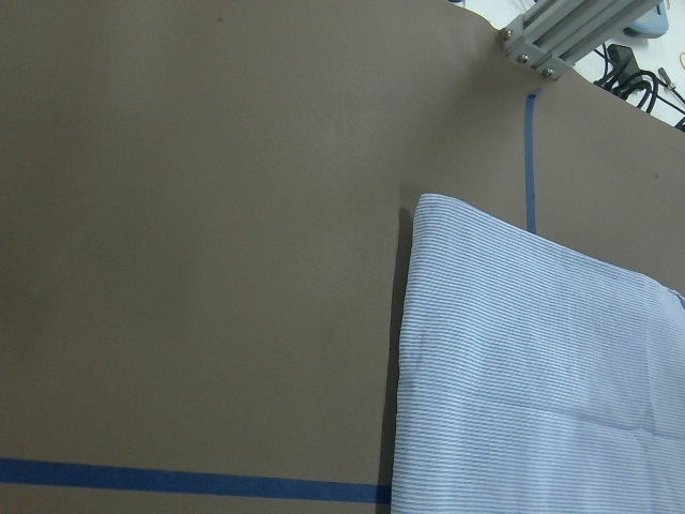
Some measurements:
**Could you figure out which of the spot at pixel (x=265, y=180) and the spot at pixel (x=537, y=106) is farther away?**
The spot at pixel (x=537, y=106), by depth.

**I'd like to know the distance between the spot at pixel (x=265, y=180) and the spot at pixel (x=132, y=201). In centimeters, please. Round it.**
roughly 8 centimeters

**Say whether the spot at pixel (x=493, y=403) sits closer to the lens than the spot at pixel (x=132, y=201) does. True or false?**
false

